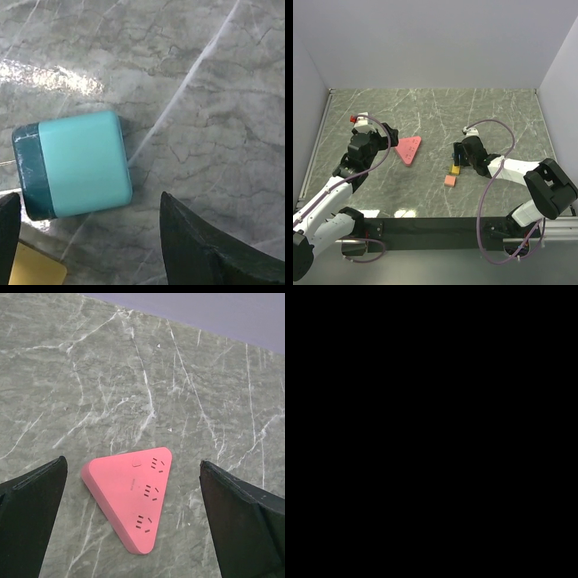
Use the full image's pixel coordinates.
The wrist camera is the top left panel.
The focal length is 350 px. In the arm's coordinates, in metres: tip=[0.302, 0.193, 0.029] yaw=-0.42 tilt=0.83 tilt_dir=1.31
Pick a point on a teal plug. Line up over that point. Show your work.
Teal plug: at (76, 164)
Where the gripper would land: (87, 202)
Error right in the picture ≈ -0.003 m
Error up in the picture ≈ 0.017 m
Picture right, in the arm's axes = (cos(yaw), sin(yaw)) = (cos(-0.42), sin(-0.42)) = (0.913, -0.408)
Picture up, in the arm's axes = (-sin(yaw), cos(yaw)) = (0.408, 0.913)
Move = error right * picture right + error up * picture up = -0.003 * (0.913, -0.408) + 0.017 * (0.408, 0.913) = (0.004, 0.017) m
New position = tip + move = (0.302, 0.193) + (0.004, 0.017) = (0.306, 0.210) m
Distance to move = sqrt(0.004^2 + 0.017^2) = 0.017 m
Already lined up (within 0.02 m)? 0.017 < 0.02, so yes
